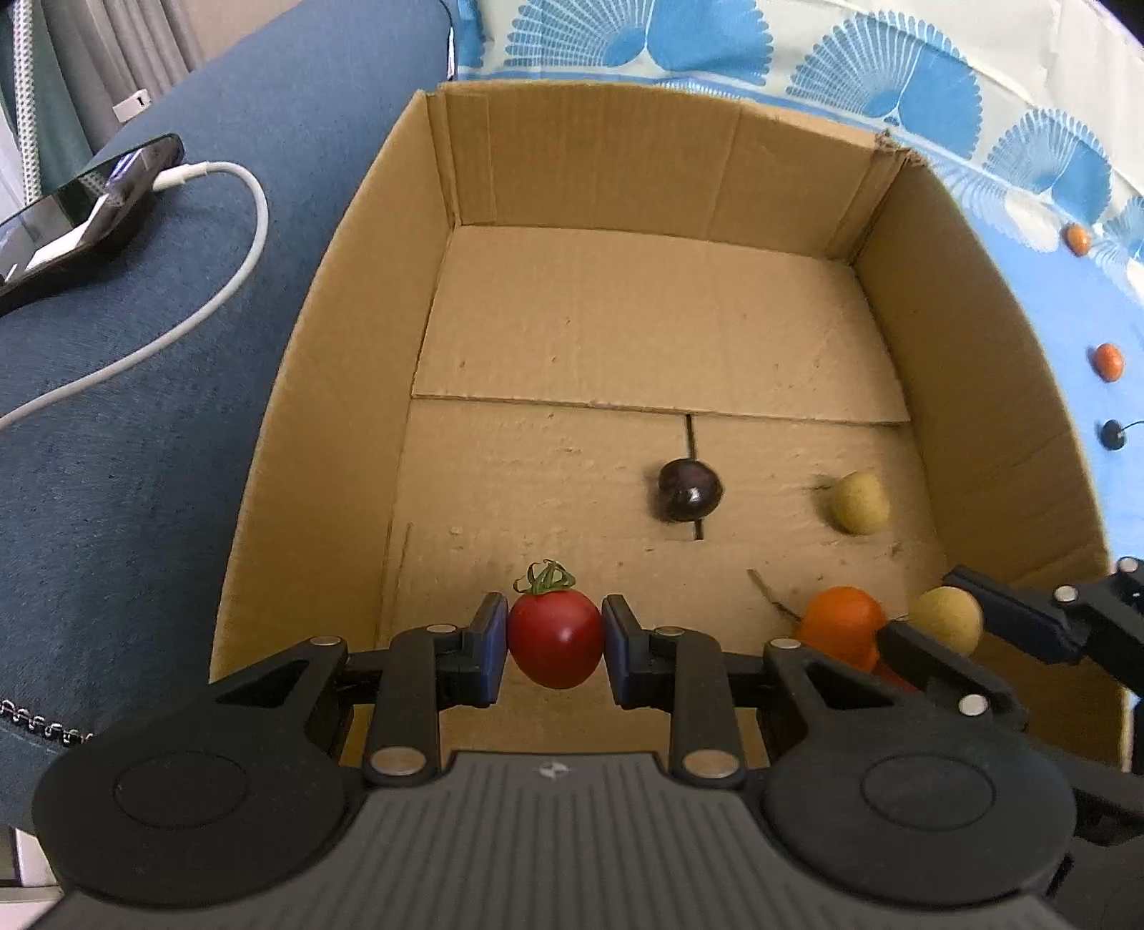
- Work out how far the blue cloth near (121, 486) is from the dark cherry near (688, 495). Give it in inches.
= 8.3
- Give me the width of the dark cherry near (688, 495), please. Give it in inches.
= 1.1
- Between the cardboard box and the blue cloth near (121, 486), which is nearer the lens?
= blue cloth
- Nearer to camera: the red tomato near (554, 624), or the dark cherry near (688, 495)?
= red tomato
